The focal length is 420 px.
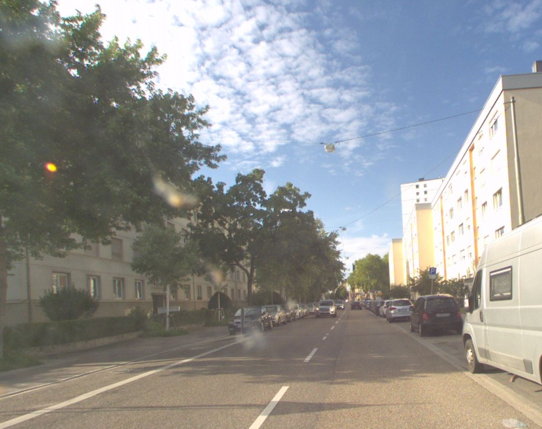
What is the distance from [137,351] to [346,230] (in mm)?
33776

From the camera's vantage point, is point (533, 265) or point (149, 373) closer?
point (533, 265)

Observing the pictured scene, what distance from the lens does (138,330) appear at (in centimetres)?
2218

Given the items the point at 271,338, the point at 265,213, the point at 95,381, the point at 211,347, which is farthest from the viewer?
the point at 265,213

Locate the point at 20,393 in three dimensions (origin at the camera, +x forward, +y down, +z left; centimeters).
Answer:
(857, 339, 464)

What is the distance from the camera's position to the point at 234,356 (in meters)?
11.5

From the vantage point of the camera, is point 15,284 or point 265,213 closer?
point 15,284

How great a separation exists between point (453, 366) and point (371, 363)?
195 cm

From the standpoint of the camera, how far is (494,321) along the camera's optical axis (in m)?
5.74

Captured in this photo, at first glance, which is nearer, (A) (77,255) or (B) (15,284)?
(B) (15,284)

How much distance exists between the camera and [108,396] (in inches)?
286

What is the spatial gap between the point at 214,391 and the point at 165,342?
42.4 ft

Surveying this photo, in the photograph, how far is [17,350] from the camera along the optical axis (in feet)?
44.8

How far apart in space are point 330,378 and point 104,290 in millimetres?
28310

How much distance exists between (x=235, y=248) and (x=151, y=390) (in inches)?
1202

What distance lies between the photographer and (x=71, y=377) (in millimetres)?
10517

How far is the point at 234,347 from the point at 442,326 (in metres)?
7.62

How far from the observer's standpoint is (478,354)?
6875mm

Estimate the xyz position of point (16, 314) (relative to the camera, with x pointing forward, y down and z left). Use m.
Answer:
(25.34, 5.53, 13.42)

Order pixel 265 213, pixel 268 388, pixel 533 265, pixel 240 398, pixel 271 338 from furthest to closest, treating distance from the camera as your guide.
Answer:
1. pixel 265 213
2. pixel 271 338
3. pixel 268 388
4. pixel 240 398
5. pixel 533 265

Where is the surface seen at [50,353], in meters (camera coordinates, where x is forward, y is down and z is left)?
(16.06, 4.96, 7.62)

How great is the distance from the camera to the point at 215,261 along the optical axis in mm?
37709

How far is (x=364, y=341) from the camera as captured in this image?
14.2 metres
